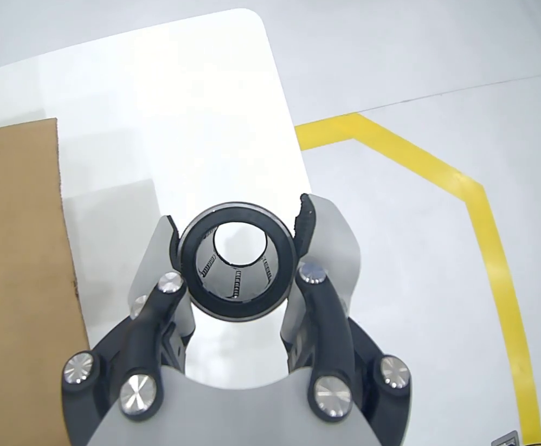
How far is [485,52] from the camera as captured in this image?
108.5 cm

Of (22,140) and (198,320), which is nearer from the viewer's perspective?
(22,140)

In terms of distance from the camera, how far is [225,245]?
0.314 meters

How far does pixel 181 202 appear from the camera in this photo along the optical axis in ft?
1.004

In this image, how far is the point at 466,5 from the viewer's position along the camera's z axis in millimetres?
1104

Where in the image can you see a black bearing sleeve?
(256,267)

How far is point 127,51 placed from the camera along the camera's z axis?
30.7cm

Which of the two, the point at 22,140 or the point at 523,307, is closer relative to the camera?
the point at 22,140

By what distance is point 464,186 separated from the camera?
3.237ft

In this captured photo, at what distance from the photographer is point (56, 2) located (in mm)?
880

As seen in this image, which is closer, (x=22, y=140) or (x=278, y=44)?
(x=22, y=140)

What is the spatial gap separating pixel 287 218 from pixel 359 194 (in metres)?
0.689

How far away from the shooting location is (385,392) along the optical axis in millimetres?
70

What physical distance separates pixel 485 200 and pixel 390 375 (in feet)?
3.986

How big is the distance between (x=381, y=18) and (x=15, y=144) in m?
1.354

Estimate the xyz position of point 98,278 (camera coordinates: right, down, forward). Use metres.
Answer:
(-0.205, 0.067, 0.290)

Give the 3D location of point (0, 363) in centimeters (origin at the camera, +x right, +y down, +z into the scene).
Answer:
(-16.4, 8.6, 13.4)

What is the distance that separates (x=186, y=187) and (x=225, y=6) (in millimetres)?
1059
